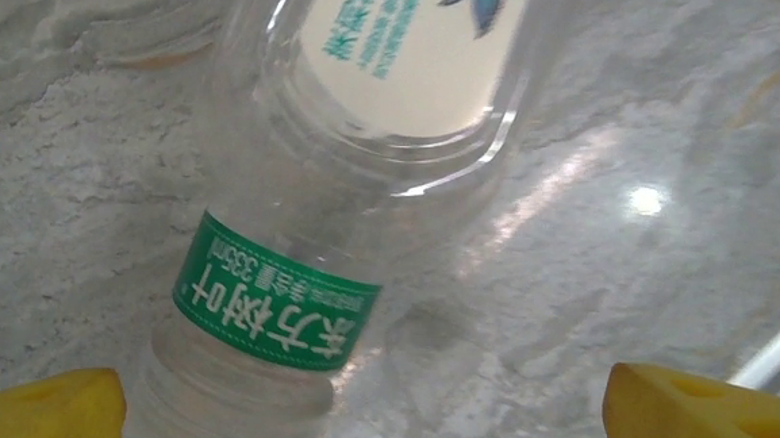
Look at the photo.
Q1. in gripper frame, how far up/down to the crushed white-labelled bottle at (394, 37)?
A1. Up: 0.059 meters.

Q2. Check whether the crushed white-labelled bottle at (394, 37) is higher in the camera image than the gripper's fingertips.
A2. Yes.

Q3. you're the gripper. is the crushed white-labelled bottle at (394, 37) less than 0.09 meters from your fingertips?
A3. Yes.

